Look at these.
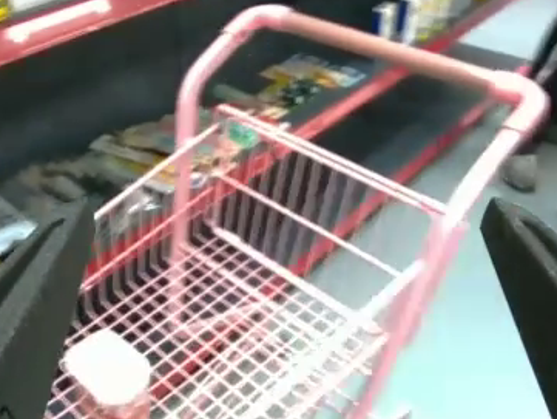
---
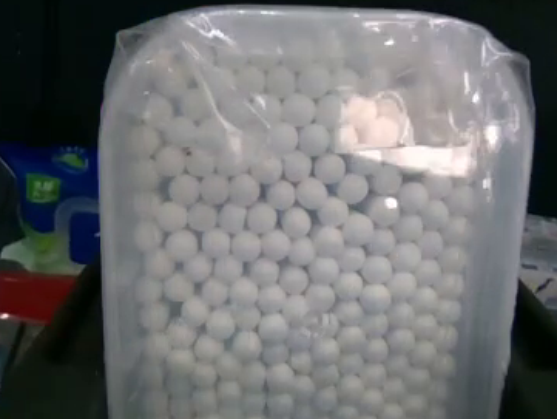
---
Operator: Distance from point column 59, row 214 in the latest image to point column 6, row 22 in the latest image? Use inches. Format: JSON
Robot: {"value_in": 13.4}
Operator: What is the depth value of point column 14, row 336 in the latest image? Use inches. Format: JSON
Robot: {"value_in": 28.1}
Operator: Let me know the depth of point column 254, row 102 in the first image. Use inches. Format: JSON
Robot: {"value_in": 49.8}
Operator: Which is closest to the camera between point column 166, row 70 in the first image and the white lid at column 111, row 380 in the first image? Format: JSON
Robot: {"value": "white lid at column 111, row 380 in the first image"}
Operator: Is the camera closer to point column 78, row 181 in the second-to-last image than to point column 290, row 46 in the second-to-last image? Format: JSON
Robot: {"value": true}
